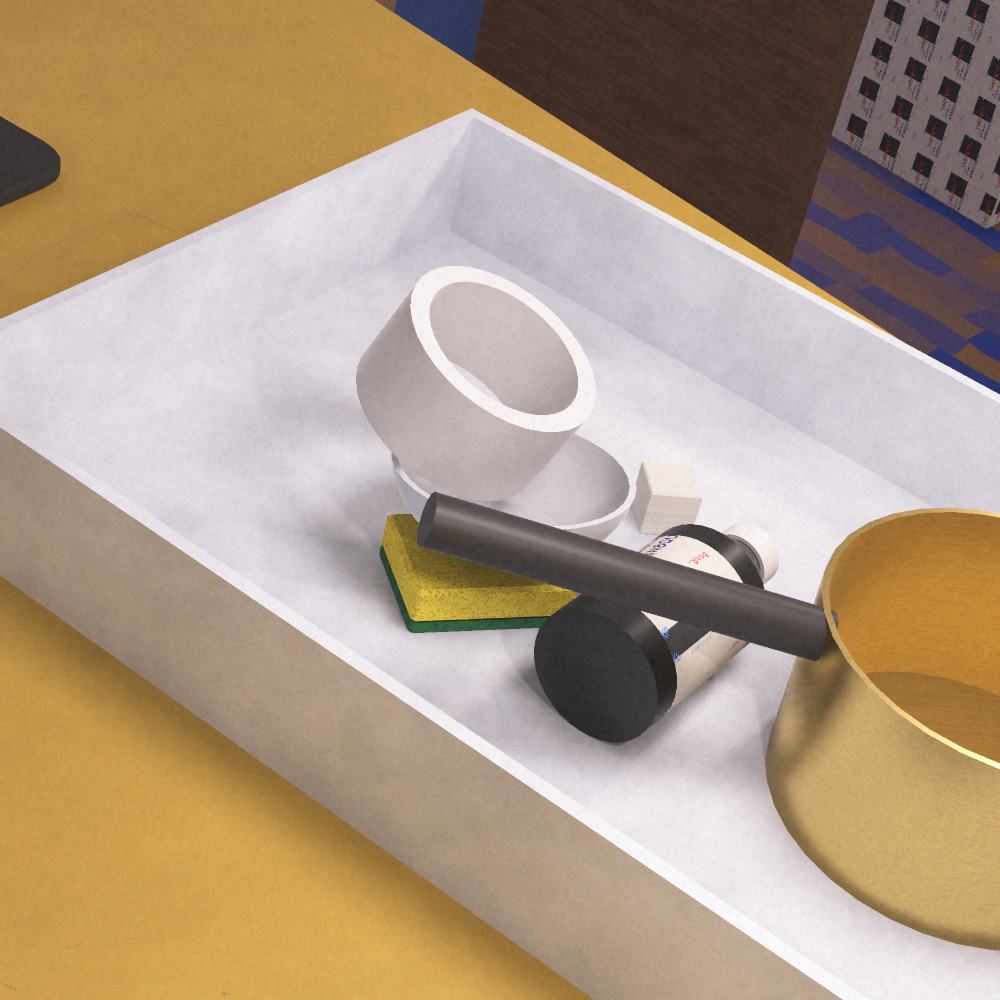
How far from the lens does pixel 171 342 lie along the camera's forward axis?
1115 mm

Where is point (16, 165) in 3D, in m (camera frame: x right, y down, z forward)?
(-0.260, -0.180, 1.237)

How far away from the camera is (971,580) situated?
1.020m

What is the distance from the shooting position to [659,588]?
2.948 feet

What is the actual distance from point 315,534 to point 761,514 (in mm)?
228

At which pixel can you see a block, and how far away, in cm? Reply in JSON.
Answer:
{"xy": [665, 497], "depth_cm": 108.6}

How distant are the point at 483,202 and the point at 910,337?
6.591ft

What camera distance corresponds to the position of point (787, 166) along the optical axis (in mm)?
2475

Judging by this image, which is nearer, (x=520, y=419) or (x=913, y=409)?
(x=520, y=419)

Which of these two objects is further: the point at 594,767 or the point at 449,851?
the point at 594,767

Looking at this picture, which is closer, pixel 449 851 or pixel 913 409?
pixel 449 851

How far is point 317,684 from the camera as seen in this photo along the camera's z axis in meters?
0.891

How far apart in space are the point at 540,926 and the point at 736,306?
16.87 inches

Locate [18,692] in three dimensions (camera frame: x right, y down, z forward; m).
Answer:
(-0.195, 0.078, 0.934)

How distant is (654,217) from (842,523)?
192 millimetres

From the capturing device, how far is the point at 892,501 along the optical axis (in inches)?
45.80

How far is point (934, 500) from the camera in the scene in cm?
116.5

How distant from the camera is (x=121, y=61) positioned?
1.373 metres
